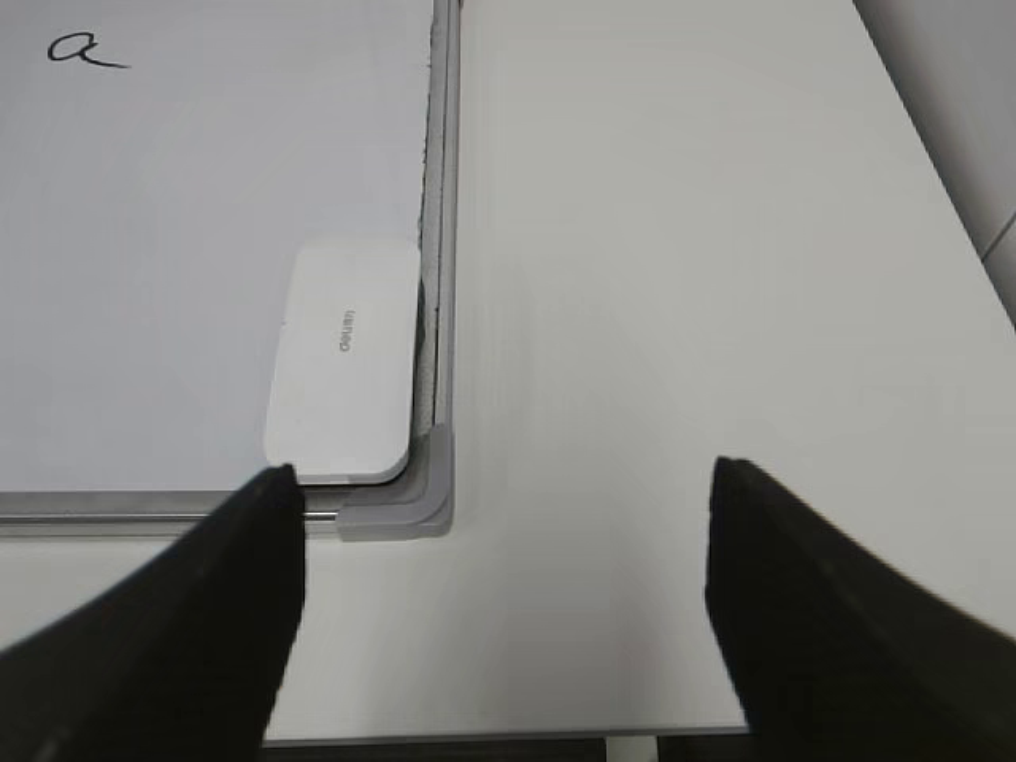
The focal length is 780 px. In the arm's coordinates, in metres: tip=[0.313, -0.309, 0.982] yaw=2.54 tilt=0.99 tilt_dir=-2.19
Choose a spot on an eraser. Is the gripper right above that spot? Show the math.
Eraser: at (343, 359)
Where the gripper would land: (476, 710)
Gap right in the picture: about -0.061 m
Gap up in the picture: about 0.138 m
Picture right, in the arm's axes = (cos(yaw), sin(yaw)) = (cos(2.54), sin(2.54)) = (-0.824, 0.566)
Picture up, in the arm's axes = (-sin(yaw), cos(yaw)) = (-0.566, -0.824)
Move = gap right * picture right + gap up * picture up = -0.061 * (-0.824, 0.566) + 0.138 * (-0.566, -0.824) = (-0.028, -0.148) m
Target = tip + move = (0.313, -0.309) + (-0.028, -0.148) = (0.285, -0.457) m
Length of the move = sqrt((-0.028)^2 + (-0.148)^2) = 0.151 m
Lined up (within 0.02 m)? 0.151 >= 0.02, so no
